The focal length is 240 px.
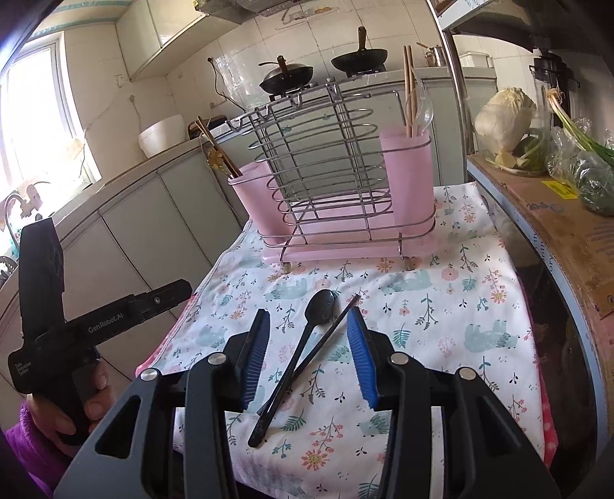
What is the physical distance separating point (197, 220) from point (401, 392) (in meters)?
1.22

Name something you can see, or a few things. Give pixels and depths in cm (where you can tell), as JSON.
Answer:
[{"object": "floral cloth", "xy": [441, 306], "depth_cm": 23.0}, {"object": "black spoon", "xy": [304, 346], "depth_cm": 25.5}, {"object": "cardboard box", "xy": [557, 218]}, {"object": "dark chopstick", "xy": [325, 342], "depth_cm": 25.3}]

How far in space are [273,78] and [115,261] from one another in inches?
45.27

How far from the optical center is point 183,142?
1049mm

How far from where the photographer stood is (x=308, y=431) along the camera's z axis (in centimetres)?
16.9

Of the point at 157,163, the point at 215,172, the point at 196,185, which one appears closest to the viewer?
the point at 157,163

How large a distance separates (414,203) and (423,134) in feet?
0.26

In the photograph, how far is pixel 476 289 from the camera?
222 millimetres

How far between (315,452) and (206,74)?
2.11m

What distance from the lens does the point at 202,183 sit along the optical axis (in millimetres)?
1156

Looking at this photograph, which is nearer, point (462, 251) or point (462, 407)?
point (462, 407)

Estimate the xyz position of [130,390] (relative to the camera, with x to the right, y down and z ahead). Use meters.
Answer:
(-0.060, 0.046, 0.053)

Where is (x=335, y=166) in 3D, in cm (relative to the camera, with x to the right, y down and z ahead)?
(13.6, -41.8, 108.0)

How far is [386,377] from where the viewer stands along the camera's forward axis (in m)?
0.07

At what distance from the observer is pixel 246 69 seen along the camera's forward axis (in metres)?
1.28

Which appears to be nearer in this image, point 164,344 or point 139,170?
point 164,344

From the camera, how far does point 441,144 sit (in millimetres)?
868

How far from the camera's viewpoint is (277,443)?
159 mm
